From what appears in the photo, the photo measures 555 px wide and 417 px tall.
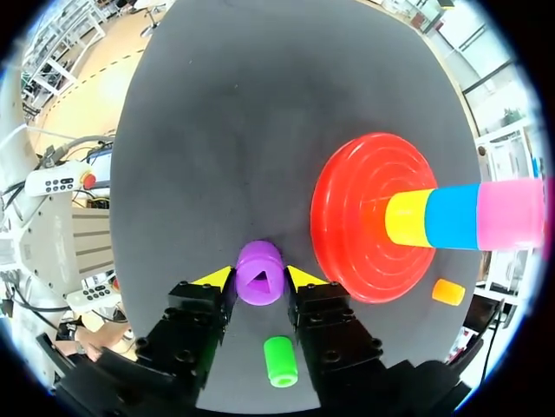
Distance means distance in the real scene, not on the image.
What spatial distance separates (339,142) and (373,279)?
128 millimetres

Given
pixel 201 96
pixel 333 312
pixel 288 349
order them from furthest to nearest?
pixel 201 96 > pixel 288 349 > pixel 333 312

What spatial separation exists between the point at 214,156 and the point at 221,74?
0.10 m

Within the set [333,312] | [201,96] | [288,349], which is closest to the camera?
[333,312]

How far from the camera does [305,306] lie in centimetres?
7.9

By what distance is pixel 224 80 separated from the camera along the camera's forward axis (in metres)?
0.16

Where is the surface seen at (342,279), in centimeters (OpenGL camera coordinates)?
(6.1, -6.1, -12.9)

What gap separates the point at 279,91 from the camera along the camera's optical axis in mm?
158

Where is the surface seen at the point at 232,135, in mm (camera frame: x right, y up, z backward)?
(-30, 60, -154)

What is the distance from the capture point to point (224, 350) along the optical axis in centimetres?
14.2

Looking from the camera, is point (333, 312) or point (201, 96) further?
point (201, 96)

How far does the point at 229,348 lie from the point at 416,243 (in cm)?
19.9

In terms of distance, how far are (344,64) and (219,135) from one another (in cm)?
17.7

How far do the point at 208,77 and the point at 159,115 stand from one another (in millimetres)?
65

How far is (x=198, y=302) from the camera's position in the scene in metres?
0.07

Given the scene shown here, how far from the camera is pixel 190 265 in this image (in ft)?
0.48

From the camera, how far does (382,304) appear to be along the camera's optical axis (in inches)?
5.92

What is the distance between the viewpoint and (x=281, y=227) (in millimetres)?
151

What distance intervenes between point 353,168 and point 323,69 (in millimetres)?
129

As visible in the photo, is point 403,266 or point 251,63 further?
point 251,63

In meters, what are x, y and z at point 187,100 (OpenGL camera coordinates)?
(-0.081, 0.105, -0.154)

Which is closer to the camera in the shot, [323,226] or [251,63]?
[323,226]

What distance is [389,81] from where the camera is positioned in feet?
0.54
